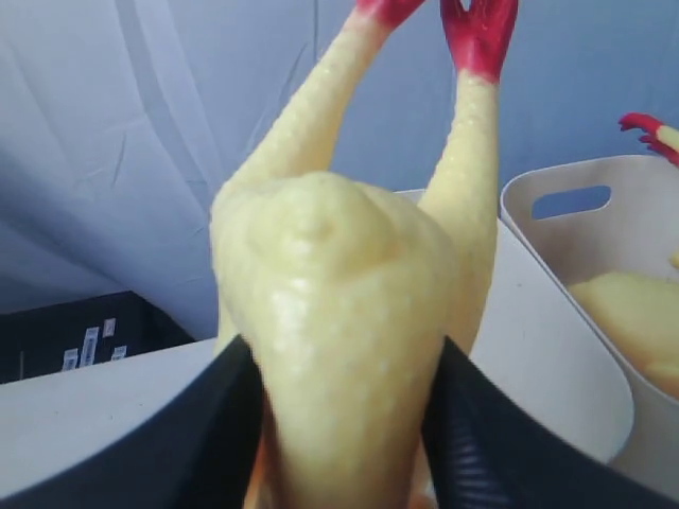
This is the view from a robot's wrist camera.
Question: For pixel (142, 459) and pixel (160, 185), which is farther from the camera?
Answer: Pixel (160, 185).

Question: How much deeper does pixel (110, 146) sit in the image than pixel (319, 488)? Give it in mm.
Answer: Around 444 mm deeper.

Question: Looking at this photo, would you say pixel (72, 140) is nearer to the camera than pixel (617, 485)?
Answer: no

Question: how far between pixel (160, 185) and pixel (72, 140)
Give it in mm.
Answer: That's roughly 94 mm.

